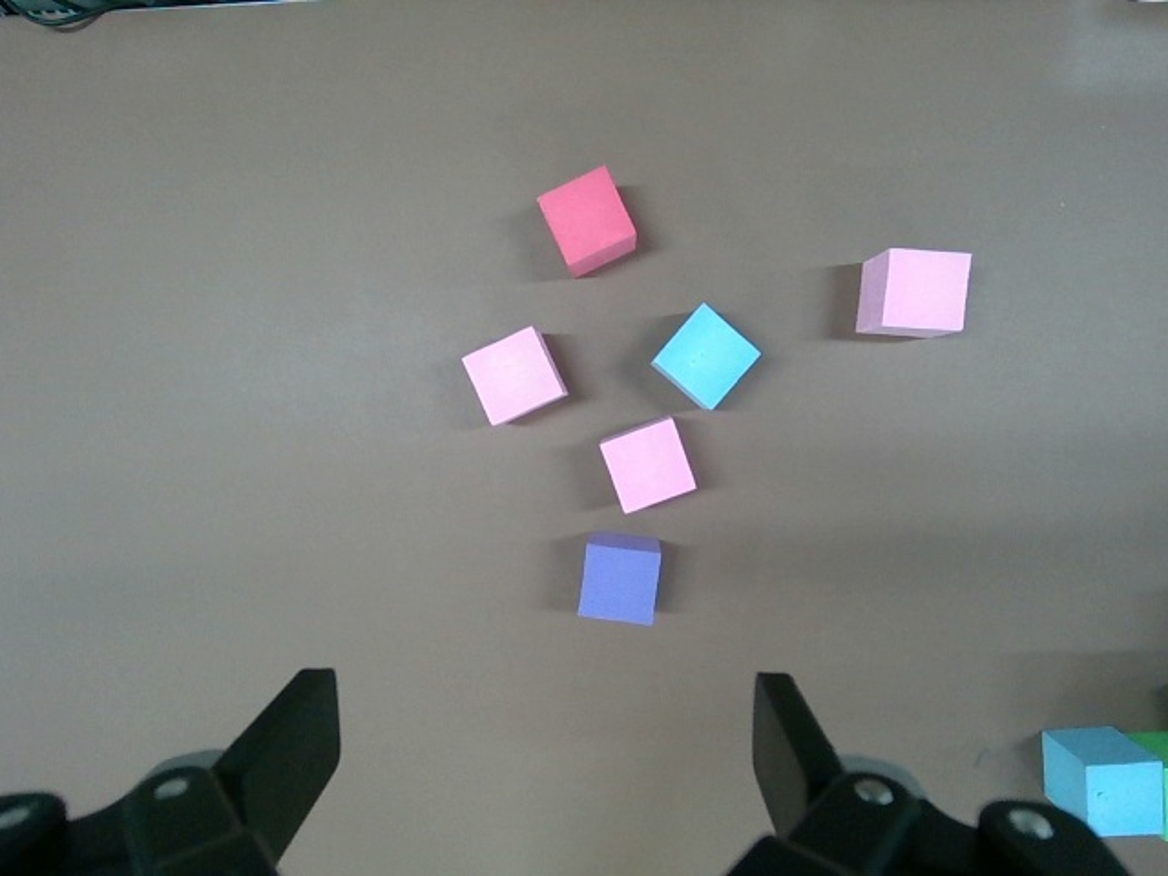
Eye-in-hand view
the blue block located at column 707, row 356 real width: 6 cm
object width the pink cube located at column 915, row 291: 8 cm
